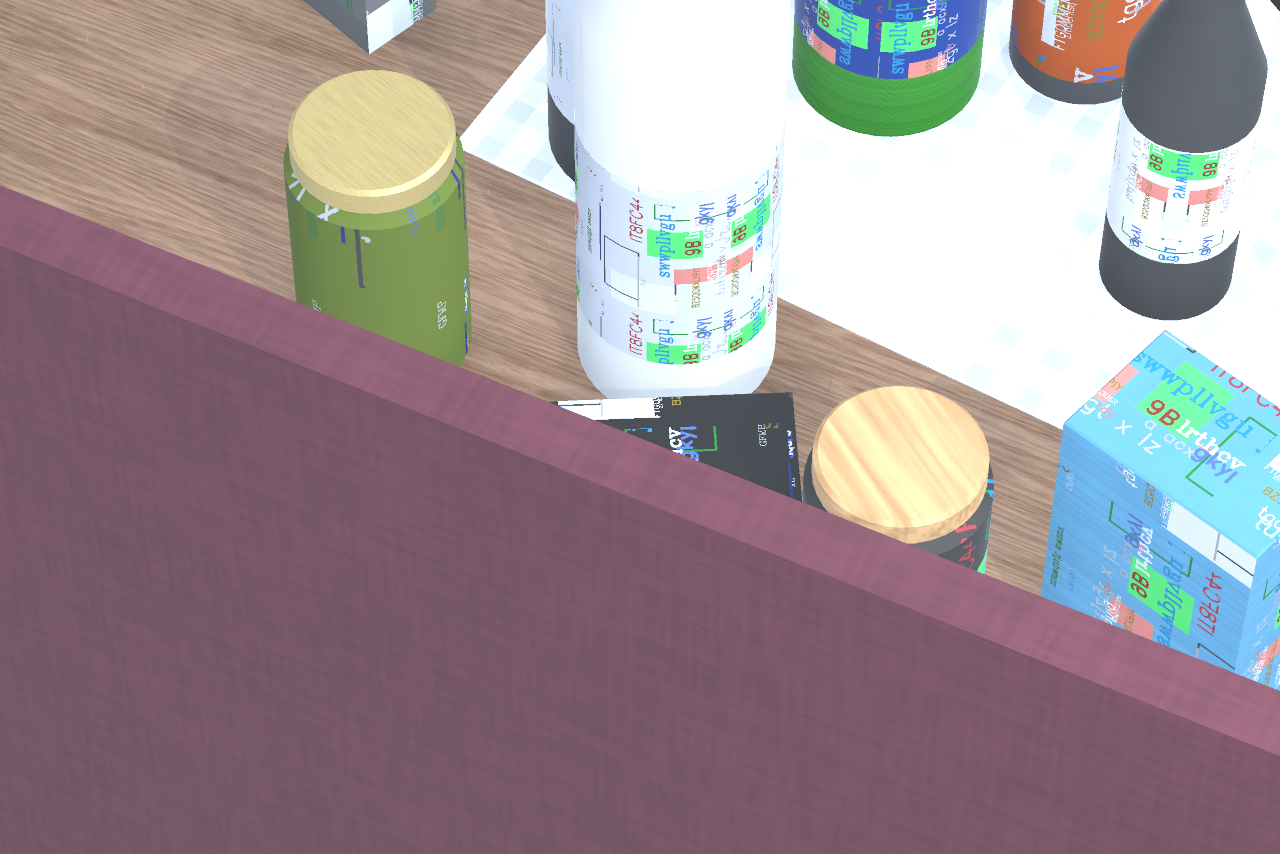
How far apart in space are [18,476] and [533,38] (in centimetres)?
70.3

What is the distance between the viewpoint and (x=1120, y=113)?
6.243 feet

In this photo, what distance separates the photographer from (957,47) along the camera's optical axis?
2003 mm

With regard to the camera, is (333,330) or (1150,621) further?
(1150,621)

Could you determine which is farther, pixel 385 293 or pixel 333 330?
pixel 385 293

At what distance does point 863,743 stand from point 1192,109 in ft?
2.052

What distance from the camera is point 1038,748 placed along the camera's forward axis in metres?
1.260

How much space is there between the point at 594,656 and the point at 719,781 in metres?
0.059

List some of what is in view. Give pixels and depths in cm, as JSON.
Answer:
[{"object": "box", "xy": [1173, 511], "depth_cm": 172.7}]

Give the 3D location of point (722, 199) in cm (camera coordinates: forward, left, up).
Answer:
(182.3, -3.4, 9.4)

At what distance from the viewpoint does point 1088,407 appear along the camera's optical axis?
68.83 inches

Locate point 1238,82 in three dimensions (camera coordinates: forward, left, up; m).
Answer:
(1.857, -0.252, 0.145)

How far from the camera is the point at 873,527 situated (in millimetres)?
1730

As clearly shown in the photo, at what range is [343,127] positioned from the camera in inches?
72.85

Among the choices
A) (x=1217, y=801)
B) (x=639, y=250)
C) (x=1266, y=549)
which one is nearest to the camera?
(x=1217, y=801)

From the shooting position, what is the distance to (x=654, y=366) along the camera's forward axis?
1.909 meters

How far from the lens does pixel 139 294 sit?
51.34 inches

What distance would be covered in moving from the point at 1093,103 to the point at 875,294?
6.06 inches
